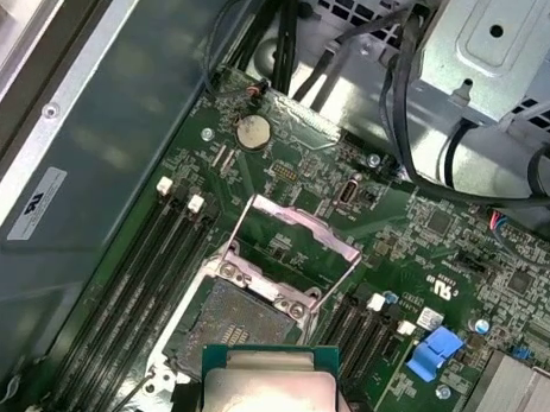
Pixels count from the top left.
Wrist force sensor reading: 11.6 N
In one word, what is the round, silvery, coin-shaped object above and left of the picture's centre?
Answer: Battery
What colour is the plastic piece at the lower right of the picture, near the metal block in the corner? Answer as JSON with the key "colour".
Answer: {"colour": "blue"}
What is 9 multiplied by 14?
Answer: It is 126
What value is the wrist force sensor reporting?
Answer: 11.6 N
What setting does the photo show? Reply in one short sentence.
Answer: It shows the inside of an open computer or server case.
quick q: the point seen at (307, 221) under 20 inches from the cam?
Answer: yes
